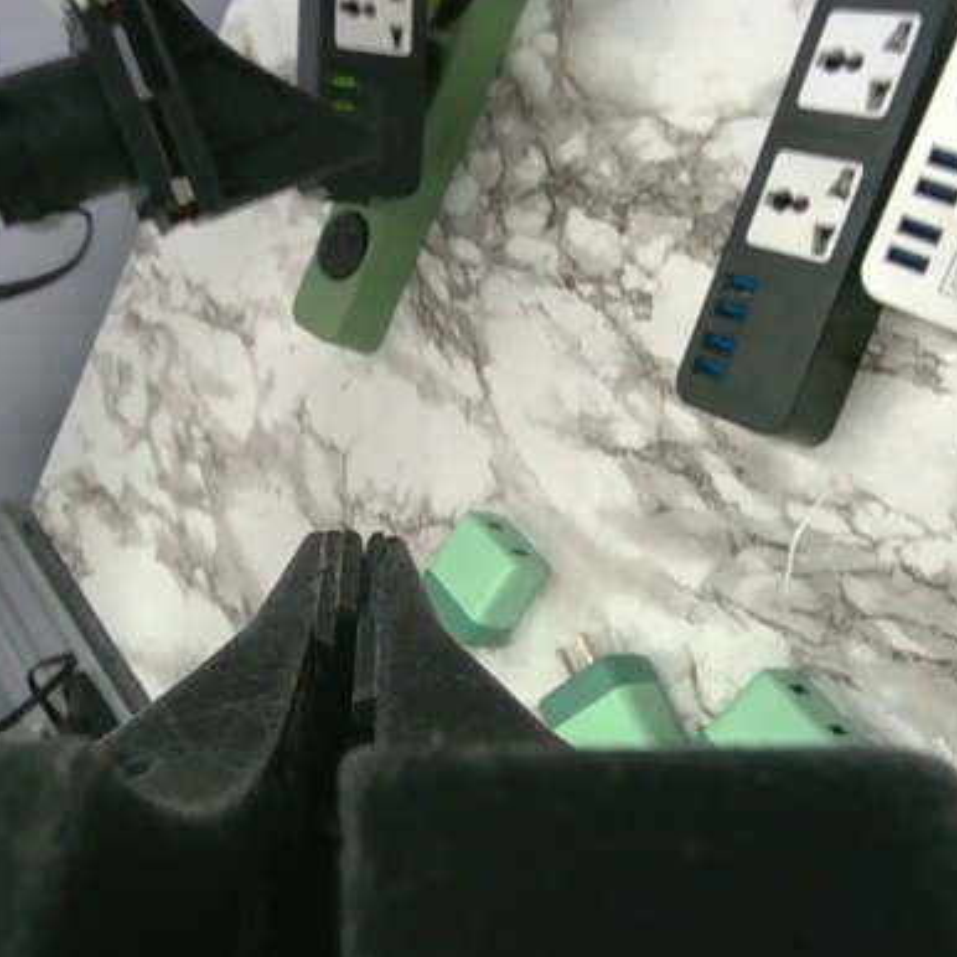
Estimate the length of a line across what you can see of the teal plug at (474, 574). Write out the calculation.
True size ≈ 4.4 cm
Edge pixels: (438, 549), (524, 609)
Apparent size = √((524 - 438)² + (609 - 549)²) = 105 px
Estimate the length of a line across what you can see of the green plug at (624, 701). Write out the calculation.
True size ≈ 4.9 cm
Edge pixels: (541, 701), (670, 701)
Apparent size = 670 - 541 = 129 px
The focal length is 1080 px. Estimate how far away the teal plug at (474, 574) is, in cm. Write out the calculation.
Depth = focal length · true size / apparent size = 1080 · 4.4 / 105 = 45.3 cm
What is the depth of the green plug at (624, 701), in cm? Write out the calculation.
Depth = focal length · true size / apparent size = 1080 · 4.9 / 129 = 41.0 cm
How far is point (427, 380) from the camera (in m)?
0.53
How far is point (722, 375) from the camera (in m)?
0.38
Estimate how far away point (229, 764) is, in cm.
7.2
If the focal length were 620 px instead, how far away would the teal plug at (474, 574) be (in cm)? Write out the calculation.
Depth = focal length · true size / apparent size = 620 · 4.4 / 105 = 26.0 cm
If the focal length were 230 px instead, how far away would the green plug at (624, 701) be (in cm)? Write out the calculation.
Depth = focal length · true size / apparent size = 230 · 4.9 / 129 = 8.7 cm
